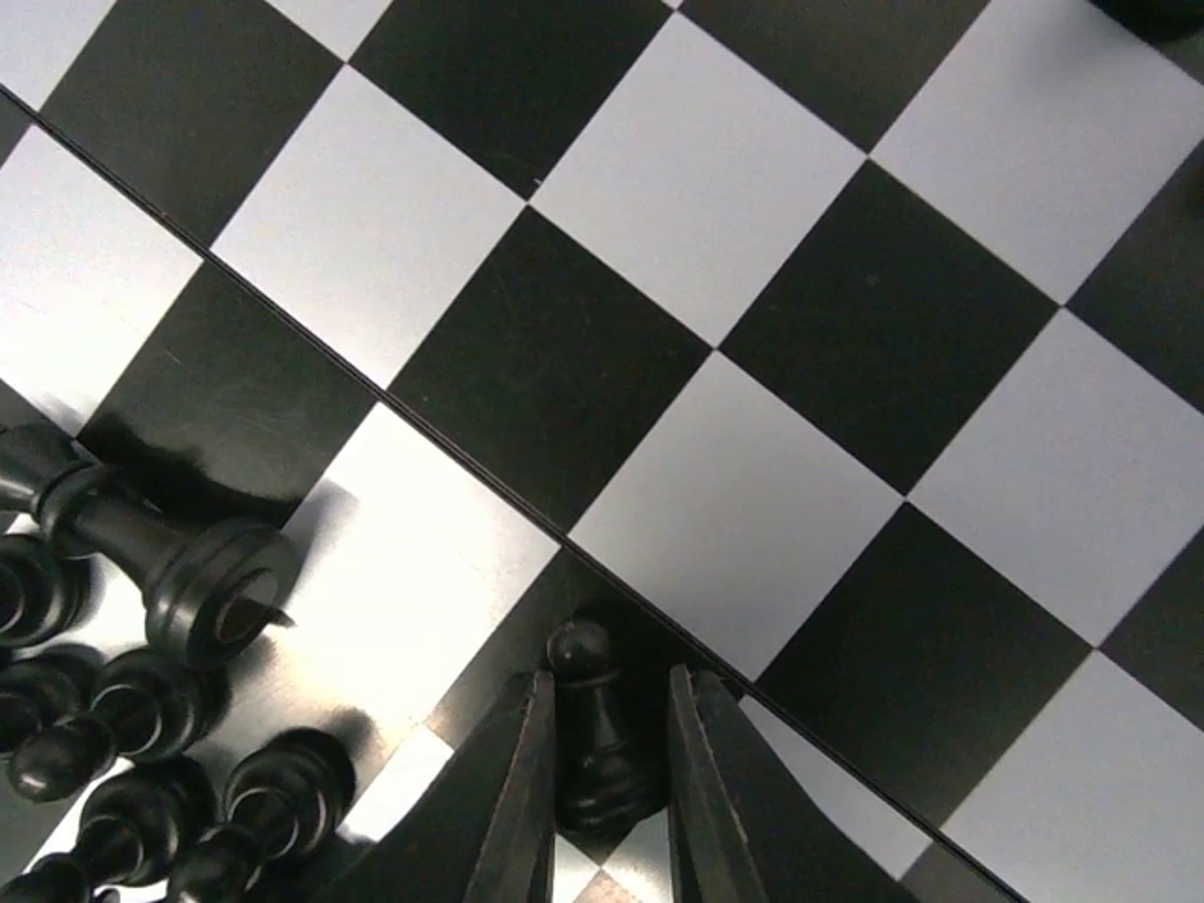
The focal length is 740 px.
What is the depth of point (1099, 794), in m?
0.095
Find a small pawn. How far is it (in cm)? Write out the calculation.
Pixel: (612, 781)
Edge pixels: (602, 629), (614, 835)
Size in pixels = sqrt((614 - 602)^2 + (835 - 629)^2) = 206 px
Real size ≈ 2.5 cm
Distance from the camera = focal length * real size / size in pixels = 740 * 2.5 / 206 = 9.0 cm
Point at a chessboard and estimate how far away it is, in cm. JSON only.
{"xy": [755, 330], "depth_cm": 9.6}
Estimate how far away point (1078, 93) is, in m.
0.092
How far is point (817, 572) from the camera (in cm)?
9.6
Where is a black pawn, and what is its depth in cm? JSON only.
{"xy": [153, 706], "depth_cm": 9.5}
